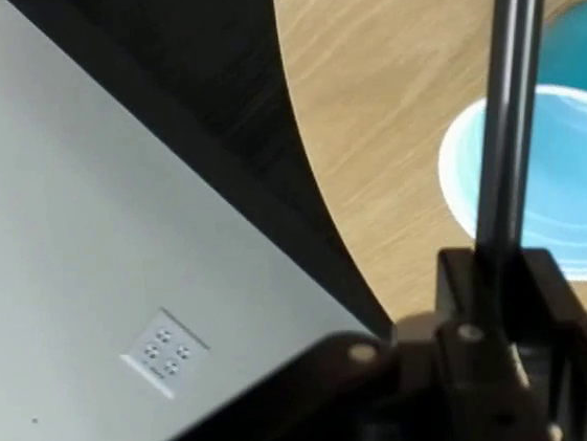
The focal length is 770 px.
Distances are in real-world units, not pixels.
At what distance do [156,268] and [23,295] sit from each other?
0.242 metres

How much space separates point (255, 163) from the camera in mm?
1628

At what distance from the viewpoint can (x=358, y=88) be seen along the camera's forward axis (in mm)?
459

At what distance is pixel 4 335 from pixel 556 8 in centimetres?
111.0

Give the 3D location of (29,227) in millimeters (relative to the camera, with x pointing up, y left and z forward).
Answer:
(-12, 449, 1358)

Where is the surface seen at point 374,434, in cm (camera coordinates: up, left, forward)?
(-3.3, -1.3, 12.0)

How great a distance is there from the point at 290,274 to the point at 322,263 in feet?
0.237

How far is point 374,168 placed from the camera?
19.32 inches

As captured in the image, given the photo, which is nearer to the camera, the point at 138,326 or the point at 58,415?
the point at 58,415

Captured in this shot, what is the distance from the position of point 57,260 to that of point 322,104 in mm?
986

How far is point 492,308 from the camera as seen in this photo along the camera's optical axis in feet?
0.452

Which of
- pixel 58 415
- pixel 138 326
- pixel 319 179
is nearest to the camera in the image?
pixel 319 179

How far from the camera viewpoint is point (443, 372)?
115 mm

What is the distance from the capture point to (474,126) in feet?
1.018

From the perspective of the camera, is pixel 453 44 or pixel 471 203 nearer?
pixel 471 203

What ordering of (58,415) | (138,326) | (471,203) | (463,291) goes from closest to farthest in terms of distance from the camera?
1. (463,291)
2. (471,203)
3. (58,415)
4. (138,326)

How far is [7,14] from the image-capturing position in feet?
4.949

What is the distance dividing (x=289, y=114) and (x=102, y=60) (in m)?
0.405

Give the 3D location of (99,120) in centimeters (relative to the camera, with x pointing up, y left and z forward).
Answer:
(19.3, 37.1, 151.8)

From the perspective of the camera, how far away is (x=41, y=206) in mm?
1385

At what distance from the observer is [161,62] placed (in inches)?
61.84

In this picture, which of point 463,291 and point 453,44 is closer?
point 463,291

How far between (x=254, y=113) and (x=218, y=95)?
0.083 m
